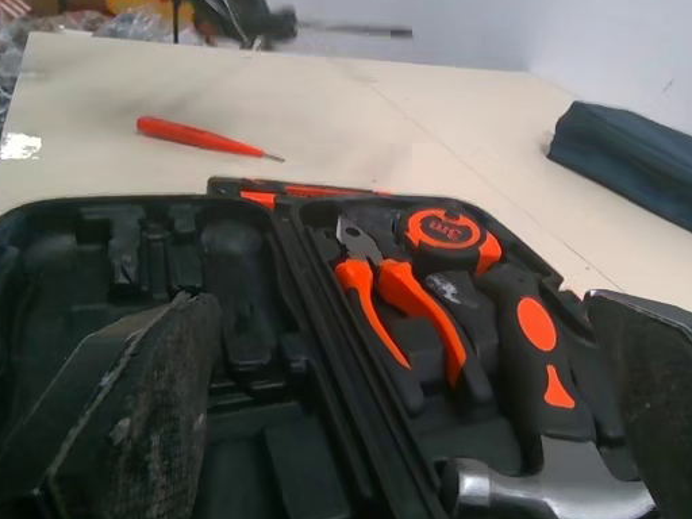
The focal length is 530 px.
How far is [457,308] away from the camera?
0.271 meters

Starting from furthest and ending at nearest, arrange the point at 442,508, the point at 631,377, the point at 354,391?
the point at 354,391 → the point at 442,508 → the point at 631,377

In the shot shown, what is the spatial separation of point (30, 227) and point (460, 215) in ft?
0.802

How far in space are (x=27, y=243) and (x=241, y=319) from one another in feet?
0.396

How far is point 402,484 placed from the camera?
0.179m

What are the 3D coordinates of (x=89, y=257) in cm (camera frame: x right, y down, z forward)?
(-13.4, -0.1, 28.1)

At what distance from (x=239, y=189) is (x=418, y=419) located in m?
0.207

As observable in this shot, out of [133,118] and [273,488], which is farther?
[133,118]

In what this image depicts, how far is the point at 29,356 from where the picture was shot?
222 mm

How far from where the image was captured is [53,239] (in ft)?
0.931

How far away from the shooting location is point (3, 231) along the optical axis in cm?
25.9

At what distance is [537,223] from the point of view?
16.77 inches

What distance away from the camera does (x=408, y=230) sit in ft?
1.058

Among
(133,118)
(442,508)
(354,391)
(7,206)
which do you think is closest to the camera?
(442,508)

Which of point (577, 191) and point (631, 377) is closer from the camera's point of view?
point (631, 377)

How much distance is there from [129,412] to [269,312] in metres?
0.188

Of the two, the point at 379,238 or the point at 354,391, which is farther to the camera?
the point at 379,238

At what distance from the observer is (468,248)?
312mm

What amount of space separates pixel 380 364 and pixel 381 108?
44.3 cm

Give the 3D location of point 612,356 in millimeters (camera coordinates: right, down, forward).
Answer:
(46, 17, 90)

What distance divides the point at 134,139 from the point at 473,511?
1.213 ft

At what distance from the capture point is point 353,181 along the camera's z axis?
1.406 feet

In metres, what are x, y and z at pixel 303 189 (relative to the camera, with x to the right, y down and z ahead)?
(-0.030, -0.049, 0.374)
